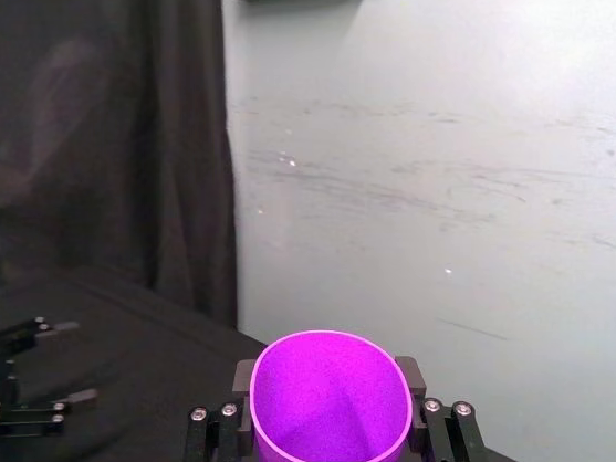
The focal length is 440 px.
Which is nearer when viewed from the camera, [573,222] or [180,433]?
[180,433]

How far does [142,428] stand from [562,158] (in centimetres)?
59.3

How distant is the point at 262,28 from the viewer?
80.2 cm

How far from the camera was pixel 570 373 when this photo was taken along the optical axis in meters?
0.625

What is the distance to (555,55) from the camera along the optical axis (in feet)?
1.810

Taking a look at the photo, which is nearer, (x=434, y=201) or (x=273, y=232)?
(x=434, y=201)

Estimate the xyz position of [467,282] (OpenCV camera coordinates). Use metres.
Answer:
(0.249, 0.081, 0.685)

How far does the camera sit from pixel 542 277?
2.029 ft

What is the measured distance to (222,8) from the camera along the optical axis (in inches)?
32.80

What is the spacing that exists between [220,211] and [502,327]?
55.5cm

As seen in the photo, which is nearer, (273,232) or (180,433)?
(180,433)

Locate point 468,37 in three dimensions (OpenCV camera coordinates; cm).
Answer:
(22.0, -26.6, 60.6)

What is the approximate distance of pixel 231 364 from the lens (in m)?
0.525

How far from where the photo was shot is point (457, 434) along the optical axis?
0.147 meters

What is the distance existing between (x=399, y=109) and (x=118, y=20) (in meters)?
0.494

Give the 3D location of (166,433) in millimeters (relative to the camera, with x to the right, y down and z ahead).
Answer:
(-138, 198, 415)

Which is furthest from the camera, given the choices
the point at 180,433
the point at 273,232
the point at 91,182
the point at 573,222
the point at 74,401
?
the point at 273,232

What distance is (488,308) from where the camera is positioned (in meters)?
0.675

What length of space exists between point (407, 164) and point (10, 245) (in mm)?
664

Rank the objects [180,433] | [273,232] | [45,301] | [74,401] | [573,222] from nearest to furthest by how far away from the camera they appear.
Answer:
[74,401]
[180,433]
[573,222]
[45,301]
[273,232]

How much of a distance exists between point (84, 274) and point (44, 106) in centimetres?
28.8

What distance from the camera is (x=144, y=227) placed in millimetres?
844

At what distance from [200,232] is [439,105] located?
515 millimetres
